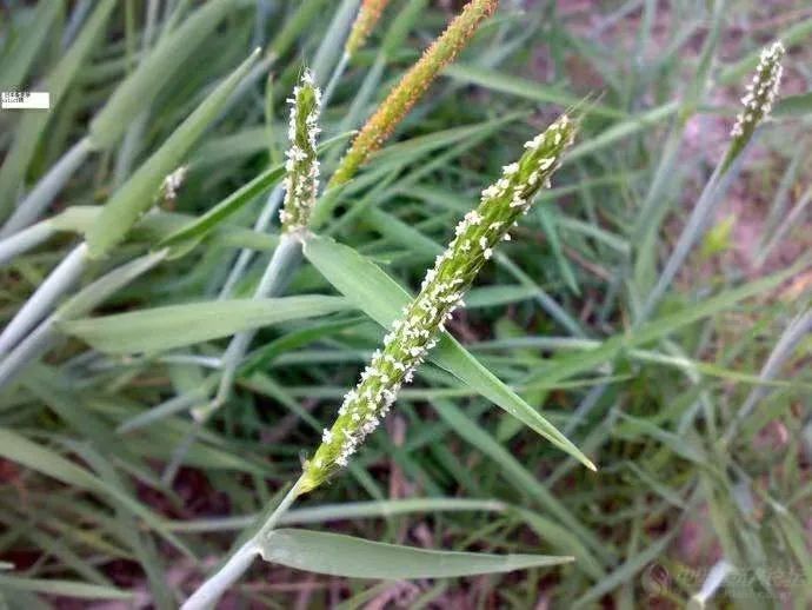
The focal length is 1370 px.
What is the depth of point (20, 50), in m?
0.22
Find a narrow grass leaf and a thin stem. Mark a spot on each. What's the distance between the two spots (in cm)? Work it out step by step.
Narrow grass leaf: at (386, 557), depth ≈ 16.0 cm
Thin stem: at (264, 290), depth ≈ 17.7 cm
Difference in the image plane ≈ 3.5 cm
Depth difference = 17.7 − 16.0 = 1.7 cm
Straight-line distance = √(difference in the image plane² + depth difference²) = √(3.5² + 1.7²) = 3.9 cm
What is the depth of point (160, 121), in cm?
24.1
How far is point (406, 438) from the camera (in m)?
0.24
